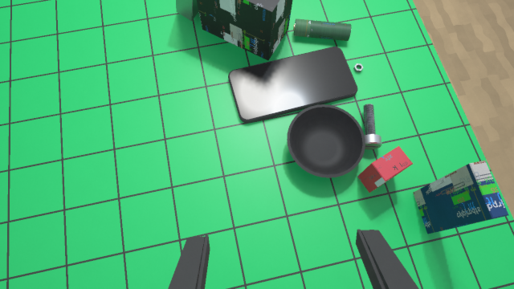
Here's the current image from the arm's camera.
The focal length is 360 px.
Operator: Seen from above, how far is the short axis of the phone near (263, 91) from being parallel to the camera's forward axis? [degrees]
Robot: 16
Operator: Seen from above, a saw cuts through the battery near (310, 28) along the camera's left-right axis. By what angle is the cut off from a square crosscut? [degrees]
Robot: 86
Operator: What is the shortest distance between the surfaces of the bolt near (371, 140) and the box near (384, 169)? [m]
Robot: 0.013
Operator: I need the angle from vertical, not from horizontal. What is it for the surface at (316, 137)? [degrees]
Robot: 90
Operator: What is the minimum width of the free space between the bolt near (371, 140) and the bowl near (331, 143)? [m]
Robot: 0.005
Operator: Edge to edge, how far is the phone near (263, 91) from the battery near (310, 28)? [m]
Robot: 0.010
